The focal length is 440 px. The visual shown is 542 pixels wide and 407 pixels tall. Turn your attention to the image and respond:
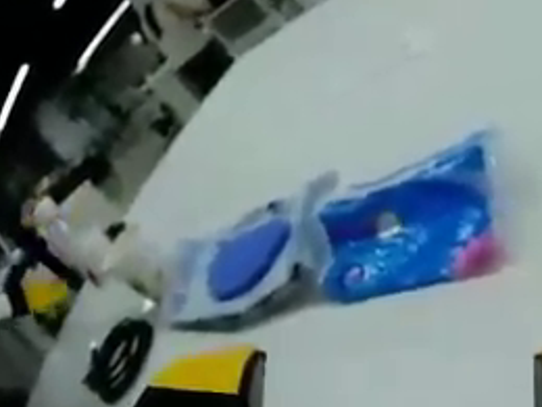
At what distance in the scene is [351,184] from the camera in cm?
37.6

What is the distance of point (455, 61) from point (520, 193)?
0.688ft

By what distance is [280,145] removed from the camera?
55.8 cm

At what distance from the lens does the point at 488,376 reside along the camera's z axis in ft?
0.590

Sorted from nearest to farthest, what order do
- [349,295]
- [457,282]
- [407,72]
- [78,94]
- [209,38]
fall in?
[457,282] < [349,295] < [407,72] < [209,38] < [78,94]

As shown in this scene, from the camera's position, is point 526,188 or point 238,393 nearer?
point 238,393

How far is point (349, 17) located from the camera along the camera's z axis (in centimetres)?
77.3

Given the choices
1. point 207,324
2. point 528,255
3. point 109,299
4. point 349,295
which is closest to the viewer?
point 528,255

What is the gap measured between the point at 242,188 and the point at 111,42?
4951mm

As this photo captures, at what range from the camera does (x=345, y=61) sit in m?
0.609

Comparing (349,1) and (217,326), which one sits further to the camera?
(349,1)

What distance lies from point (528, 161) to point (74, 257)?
466 mm

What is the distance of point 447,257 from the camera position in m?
0.239

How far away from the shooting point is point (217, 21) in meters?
2.905

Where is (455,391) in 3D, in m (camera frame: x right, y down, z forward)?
(0.083, 0.095, 0.188)

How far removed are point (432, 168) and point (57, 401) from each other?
0.618 metres

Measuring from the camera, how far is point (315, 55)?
2.422 feet

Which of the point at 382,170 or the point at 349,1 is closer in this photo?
the point at 382,170

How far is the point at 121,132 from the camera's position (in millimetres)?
5162

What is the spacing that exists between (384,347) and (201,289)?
239 mm

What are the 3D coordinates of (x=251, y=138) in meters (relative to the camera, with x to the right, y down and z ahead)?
(-0.031, -0.096, 0.663)

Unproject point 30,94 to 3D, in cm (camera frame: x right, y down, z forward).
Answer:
(-304.8, -116.2, 474.7)

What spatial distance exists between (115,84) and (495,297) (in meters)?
5.337
